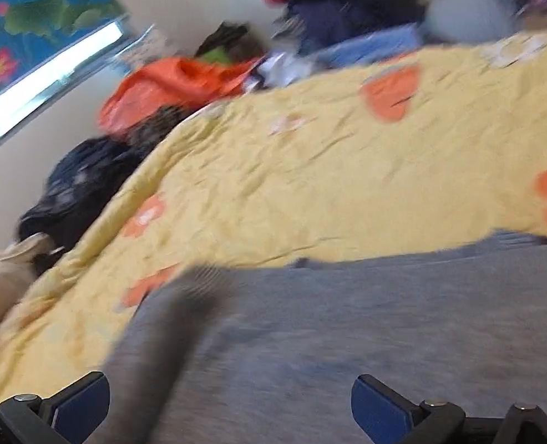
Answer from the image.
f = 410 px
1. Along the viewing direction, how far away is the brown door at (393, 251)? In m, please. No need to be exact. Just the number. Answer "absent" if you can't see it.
absent
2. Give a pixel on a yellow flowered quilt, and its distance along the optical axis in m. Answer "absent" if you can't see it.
(350, 176), 0.4 meters
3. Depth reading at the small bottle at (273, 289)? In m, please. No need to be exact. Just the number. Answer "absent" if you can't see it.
absent
